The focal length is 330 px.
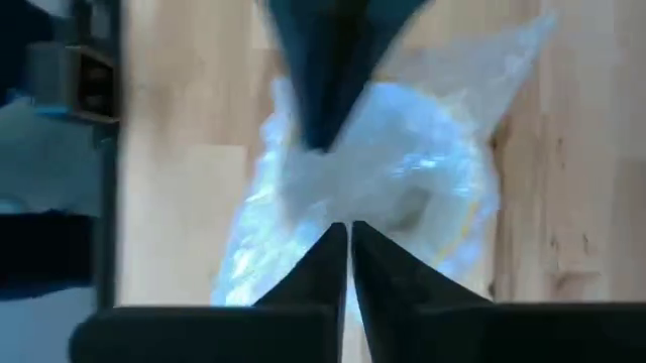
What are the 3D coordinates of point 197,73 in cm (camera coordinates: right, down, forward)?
(-9.5, -8.3, 24.6)

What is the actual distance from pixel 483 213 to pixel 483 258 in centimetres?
3.3

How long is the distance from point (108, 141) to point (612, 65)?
372 mm

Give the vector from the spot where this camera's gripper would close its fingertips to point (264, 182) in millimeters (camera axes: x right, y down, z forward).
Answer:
(-53, -19, 130)

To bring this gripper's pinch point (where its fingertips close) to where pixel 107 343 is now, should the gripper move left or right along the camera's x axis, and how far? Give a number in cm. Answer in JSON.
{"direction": "left", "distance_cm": 3.3}

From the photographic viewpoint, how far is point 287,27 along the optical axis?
0.332 feet

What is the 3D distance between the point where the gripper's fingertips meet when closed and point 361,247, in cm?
2.2

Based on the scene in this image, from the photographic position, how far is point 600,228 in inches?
9.11

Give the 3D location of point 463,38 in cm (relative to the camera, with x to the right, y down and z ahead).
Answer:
(10.2, -10.5, 23.7)

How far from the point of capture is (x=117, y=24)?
9.78 inches

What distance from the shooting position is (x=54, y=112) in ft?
0.654

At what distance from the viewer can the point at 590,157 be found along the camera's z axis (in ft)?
0.761

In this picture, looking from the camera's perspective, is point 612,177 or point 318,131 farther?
point 612,177

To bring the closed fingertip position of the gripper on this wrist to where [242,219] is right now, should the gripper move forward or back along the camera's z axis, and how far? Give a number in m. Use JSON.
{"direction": "forward", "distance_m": 0.132}

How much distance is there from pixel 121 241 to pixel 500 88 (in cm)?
30.4

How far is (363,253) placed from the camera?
0.279 feet

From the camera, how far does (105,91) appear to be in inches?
8.88

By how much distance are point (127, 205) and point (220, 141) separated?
0.087 metres

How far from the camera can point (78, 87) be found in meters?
0.205

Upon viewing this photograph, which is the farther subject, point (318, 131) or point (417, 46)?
point (417, 46)

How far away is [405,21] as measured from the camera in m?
0.105

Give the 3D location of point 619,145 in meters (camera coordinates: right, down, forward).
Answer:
(0.211, -0.027, 0.231)

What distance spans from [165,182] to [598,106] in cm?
32.1
